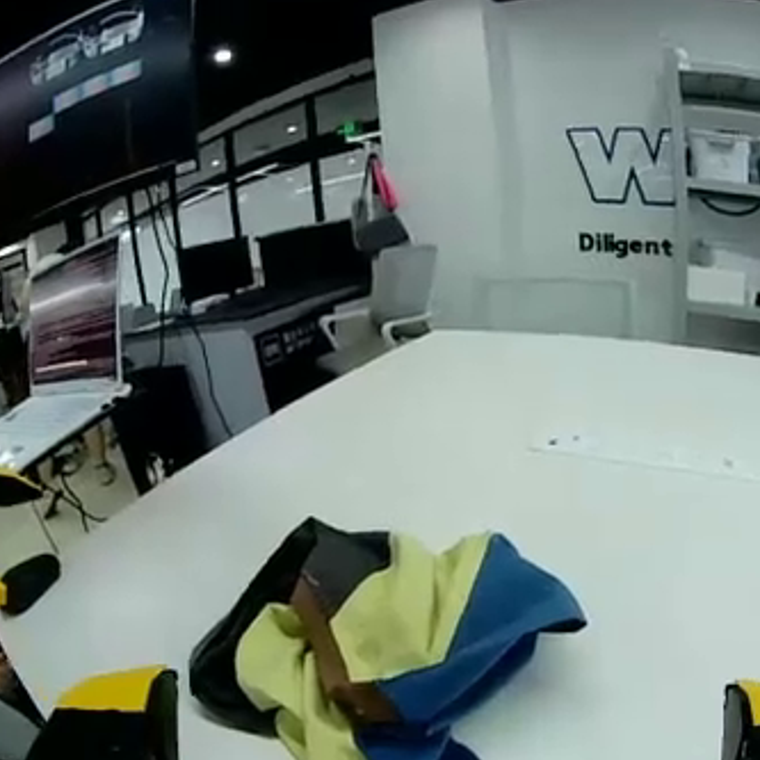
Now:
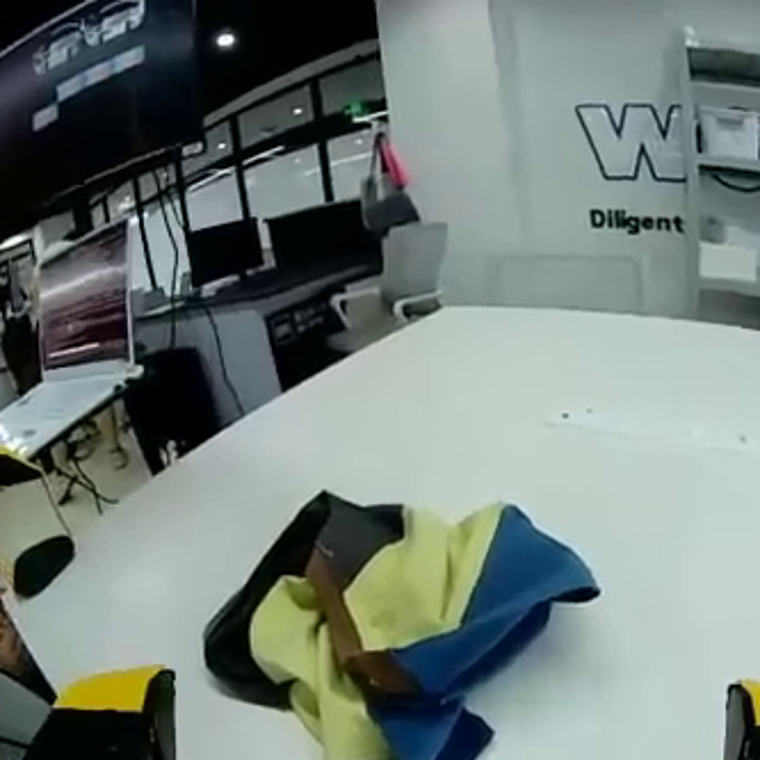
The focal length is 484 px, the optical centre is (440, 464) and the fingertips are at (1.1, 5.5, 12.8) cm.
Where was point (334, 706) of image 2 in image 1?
[320, 734]
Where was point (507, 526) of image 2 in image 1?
[494, 555]
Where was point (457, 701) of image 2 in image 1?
[443, 731]
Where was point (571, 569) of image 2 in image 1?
[558, 599]
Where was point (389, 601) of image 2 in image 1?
[374, 630]
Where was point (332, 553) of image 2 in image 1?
[317, 582]
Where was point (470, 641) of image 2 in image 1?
[455, 673]
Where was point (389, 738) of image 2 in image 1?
out of view
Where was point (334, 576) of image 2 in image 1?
[320, 604]
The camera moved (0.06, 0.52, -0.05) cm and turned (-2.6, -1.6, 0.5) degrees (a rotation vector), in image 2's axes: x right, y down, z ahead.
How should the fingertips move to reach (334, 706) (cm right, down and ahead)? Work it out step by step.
Same point in image 1: (320, 734)
Lens distortion: too large to triangulate
Estimated depth ≈ 25.0 cm
Right of the camera ≈ -6.1 cm
Down from the camera ≈ 14.0 cm
From the fingertips = (right, down, depth) - fingertips = (-6.1, 14.0, 25.0) - (1.1, 5.5, 12.8) = (-7.2, 8.5, 12.2) cm
Would closing now pinch that exact spot? no
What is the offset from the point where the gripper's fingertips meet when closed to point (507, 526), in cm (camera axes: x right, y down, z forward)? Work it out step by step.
Same point in image 1: (494, 555)
Lens distortion: small
With the camera's turn undone = (494, 555) rotated by (2.6, 1.6, -0.5) degrees = (508, 532)
Parallax in y = 532 - 526 = 6 px, too small to triangulate
Estimated depth ≈ 34.2 cm
Right of the camera = (x - centre x) × depth / focal length = (507 - 440) × 34.2 / 484 = 4.7 cm
Down from the camera = (y - centre y) × depth / focal length = (526 - 464) × 34.2 / 484 = 4.4 cm
From the fingertips = (right, down, depth) - fingertips = (4.7, 4.4, 34.2) - (1.1, 5.5, 12.8) = (3.6, -1.1, 21.4) cm
Would closing now pinch that exact spot? no
